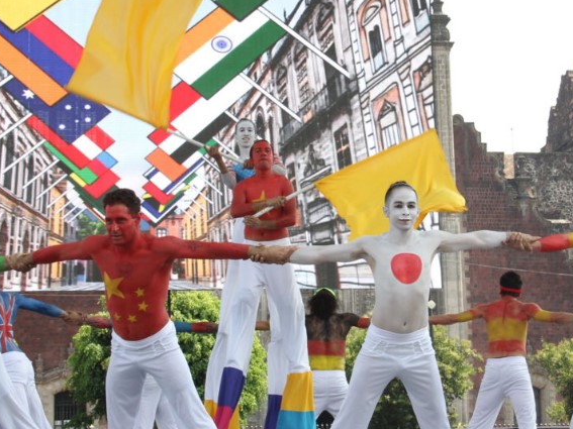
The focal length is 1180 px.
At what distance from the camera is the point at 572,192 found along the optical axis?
40384mm

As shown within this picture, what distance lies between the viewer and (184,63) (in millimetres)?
27273

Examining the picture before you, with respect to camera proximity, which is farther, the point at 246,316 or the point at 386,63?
the point at 386,63

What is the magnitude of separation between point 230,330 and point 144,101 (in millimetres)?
1912

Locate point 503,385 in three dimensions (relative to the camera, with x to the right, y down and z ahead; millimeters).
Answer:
(1946, 1531, 10476)

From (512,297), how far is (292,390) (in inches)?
105

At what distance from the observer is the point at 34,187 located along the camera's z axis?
2736cm

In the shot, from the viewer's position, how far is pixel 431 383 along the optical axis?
26.4 feet

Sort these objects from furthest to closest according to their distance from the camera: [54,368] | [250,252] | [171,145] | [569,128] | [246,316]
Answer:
[569,128] > [54,368] > [171,145] > [246,316] > [250,252]

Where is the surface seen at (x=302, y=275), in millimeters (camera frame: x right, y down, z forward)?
(419, 1564, 30350)

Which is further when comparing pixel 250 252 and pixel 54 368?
pixel 54 368

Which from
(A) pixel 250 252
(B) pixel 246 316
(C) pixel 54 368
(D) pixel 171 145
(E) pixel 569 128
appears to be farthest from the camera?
(E) pixel 569 128

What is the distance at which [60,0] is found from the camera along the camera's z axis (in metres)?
27.0

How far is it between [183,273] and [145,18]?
2164 centimetres

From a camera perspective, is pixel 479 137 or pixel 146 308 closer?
pixel 146 308

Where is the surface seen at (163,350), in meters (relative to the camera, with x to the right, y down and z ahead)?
(-0.82, 0.91, 7.86)

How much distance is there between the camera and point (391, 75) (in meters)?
28.3

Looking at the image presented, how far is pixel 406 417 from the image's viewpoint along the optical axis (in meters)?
25.8

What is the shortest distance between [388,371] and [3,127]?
2091 centimetres

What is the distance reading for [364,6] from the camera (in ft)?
92.9

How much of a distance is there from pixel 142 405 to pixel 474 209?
30938 millimetres

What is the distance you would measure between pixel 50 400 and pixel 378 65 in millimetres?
14309

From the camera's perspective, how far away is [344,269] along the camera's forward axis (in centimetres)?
3018
